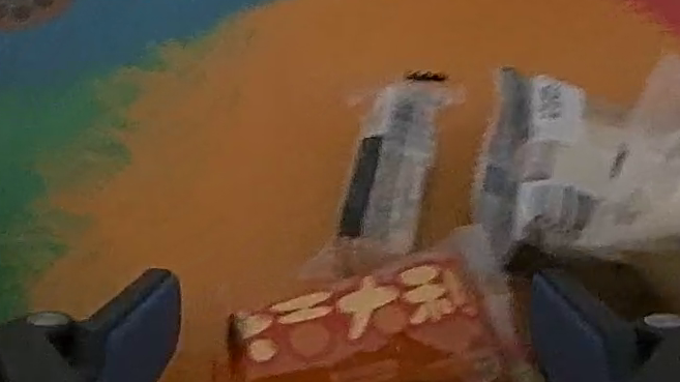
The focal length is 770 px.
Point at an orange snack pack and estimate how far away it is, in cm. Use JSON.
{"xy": [366, 345], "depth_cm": 14.7}
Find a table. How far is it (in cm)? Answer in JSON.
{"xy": [211, 133], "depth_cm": 21.6}
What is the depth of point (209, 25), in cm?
24.9
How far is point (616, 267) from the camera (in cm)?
15.5
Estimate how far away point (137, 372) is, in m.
0.119
